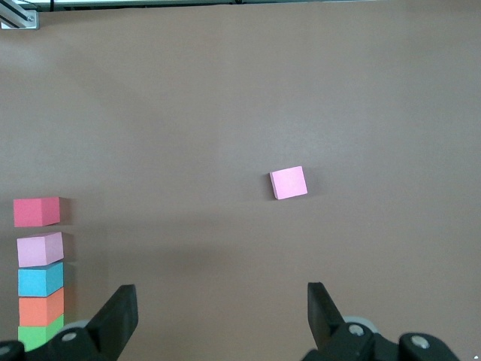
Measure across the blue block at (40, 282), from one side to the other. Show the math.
Actual span ≈ 6.4 cm
Edges: (39, 266), (41, 296)
Span in pixels = √((41 − 39)² + (296 − 266)²) = 30 px
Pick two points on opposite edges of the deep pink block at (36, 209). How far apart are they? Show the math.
Actual span ≈ 5.8 cm
Edges: (36, 199), (37, 226)
Span in pixels = √((37 − 36)² + (226 − 199)²) = 27 px
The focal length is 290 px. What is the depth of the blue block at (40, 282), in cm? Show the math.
Distance from the camera = focal length × actual span / span in pixels = 290 × 6.4 / 30 = 61.9 cm
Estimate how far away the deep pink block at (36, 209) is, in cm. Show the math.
Distance from the camera = focal length × actual span / span in pixels = 290 × 5.8 / 27 = 62.3 cm
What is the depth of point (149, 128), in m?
0.665
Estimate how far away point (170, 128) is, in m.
0.664
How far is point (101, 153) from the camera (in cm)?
66.8
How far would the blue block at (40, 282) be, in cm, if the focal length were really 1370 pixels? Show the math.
Distance from the camera = focal length × actual span / span in pixels = 1370 × 6.4 / 30 = 292.3 cm
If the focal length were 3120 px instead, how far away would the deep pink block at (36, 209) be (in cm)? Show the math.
Distance from the camera = focal length × actual span / span in pixels = 3120 × 5.8 / 27 = 670.2 cm
